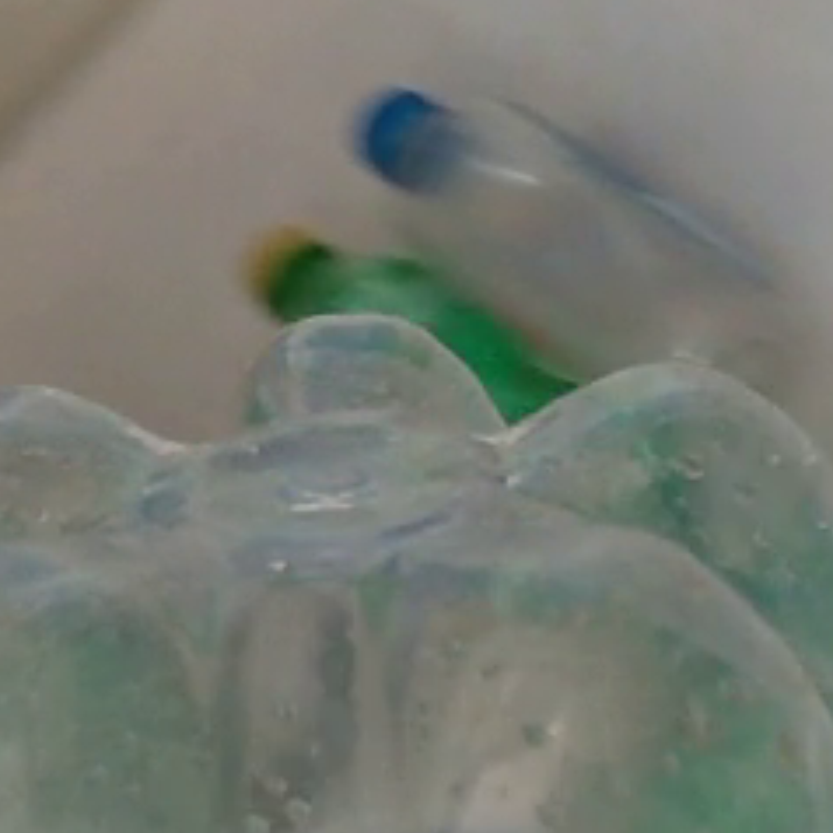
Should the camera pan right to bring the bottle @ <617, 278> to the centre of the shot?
yes
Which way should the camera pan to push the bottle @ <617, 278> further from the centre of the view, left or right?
left
